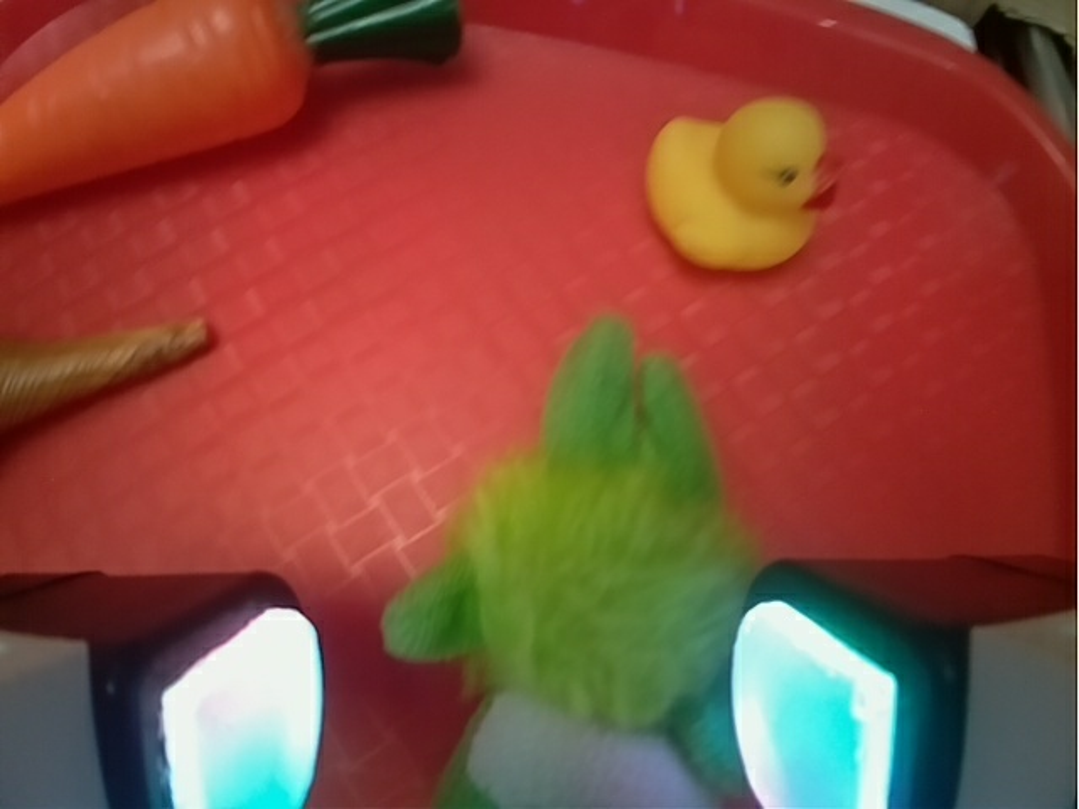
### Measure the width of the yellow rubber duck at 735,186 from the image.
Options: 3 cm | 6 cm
3 cm

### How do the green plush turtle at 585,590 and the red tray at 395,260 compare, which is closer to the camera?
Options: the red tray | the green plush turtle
the green plush turtle

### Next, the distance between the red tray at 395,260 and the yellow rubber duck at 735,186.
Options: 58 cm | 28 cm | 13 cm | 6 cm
6 cm

